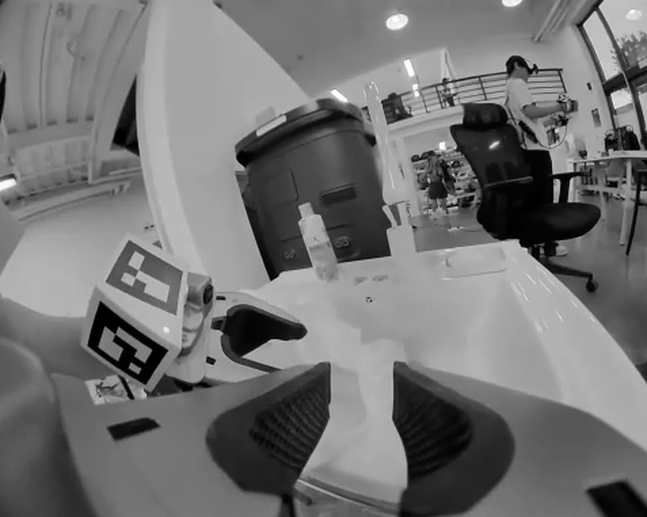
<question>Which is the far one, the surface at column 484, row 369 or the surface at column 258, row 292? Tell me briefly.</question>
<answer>The surface at column 258, row 292 is the more distant one.</answer>
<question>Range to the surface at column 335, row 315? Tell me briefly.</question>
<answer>Close to 0.470 metres.</answer>
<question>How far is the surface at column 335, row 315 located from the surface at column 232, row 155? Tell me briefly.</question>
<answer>About 0.719 metres.</answer>
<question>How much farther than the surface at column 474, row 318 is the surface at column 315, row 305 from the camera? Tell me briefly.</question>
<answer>0.157 metres farther.</answer>
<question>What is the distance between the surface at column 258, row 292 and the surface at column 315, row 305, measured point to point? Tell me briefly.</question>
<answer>Approximately 0.220 metres.</answer>
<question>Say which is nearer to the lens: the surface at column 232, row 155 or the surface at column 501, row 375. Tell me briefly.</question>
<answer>It looks like the surface at column 501, row 375 is nearer.</answer>
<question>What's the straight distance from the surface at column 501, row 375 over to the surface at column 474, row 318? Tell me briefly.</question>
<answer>About 0.137 metres apart.</answer>
